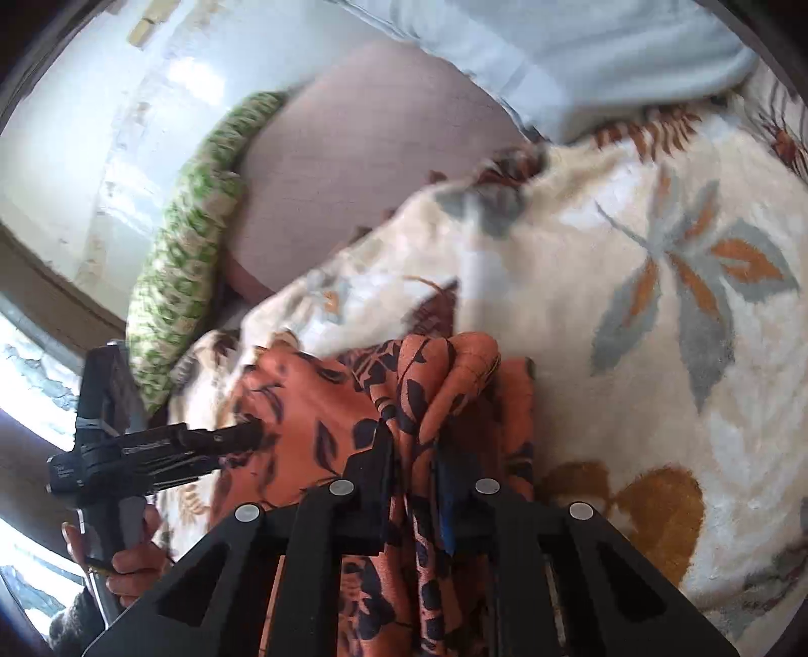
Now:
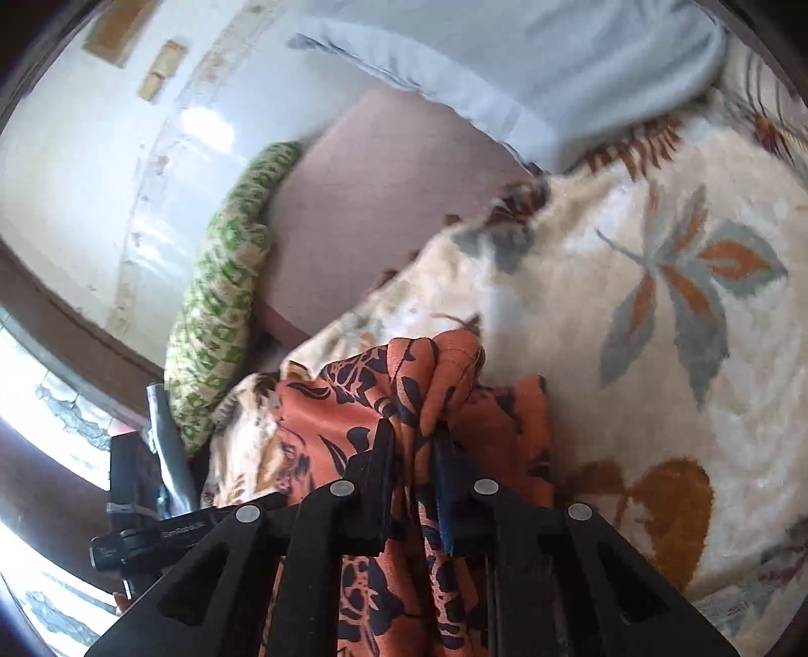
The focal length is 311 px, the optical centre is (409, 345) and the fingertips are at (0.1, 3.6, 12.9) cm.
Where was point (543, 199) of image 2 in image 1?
[540, 167]
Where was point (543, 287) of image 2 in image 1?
[532, 259]
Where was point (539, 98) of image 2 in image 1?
[551, 58]
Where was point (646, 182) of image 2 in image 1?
[656, 166]
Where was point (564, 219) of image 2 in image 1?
[562, 190]
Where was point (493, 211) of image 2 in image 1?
[483, 172]
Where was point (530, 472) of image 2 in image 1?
[510, 468]
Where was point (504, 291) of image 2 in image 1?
[488, 258]
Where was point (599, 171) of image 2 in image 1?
[606, 146]
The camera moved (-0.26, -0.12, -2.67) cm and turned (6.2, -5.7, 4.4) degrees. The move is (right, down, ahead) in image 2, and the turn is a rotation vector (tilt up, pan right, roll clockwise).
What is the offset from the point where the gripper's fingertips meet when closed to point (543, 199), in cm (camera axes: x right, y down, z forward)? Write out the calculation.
Match in image 1: (540, 167)
Lens distortion: noticeable, but triangulation still works here
With the camera's turn undone = (540, 167) rotated by (-6.2, 5.7, -4.4) degrees = (556, 192)
Disparity in x = 556 − 543 = 13 px
Pixels from centre = 556 − 409 = 147 px
Depth = (focal length × move right − pixels from centre × move ahead) ÷ disparity = (311 × (-0.26) − 147 × (-2.67)) ÷ 13 = (-80.86 − (-392.49)) ÷ 13 = 311.63 ÷ 13 = 24.0 cm
Right of the camera ≈ 12.2 cm
Down from the camera ≈ -13.3 cm
Offset = (right, down, depth) − fingertips = (12.2, -13.3, 24.0) − (0.1, 3.6, 12.9) = (12.1, -16.9, 11.1) cm
Between the fingers? no
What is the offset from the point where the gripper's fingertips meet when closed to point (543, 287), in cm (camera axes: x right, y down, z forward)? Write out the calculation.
Match in image 1: (532, 259)
Lens distortion: too large to triangulate
Depth by eye ≈ 21.2 cm
Right of the camera ≈ 9.9 cm
Down from the camera ≈ -4.3 cm
Offset = (right, down, depth) − fingertips = (9.9, -4.3, 21.2) − (0.1, 3.6, 12.9) = (9.8, -7.9, 8.3) cm
Between the fingers? no
